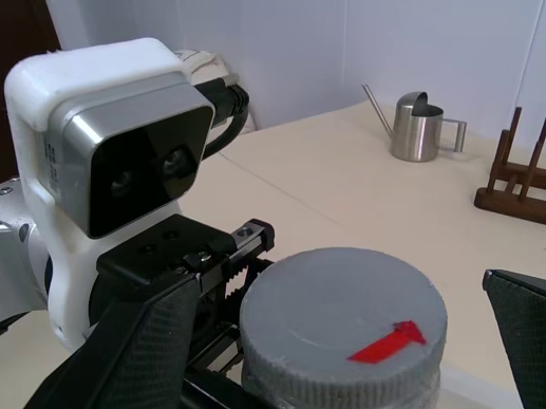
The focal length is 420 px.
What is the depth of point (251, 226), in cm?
16.2
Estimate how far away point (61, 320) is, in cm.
14.1
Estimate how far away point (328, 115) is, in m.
0.77
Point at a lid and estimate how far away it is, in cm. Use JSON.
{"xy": [343, 324], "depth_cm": 9.7}
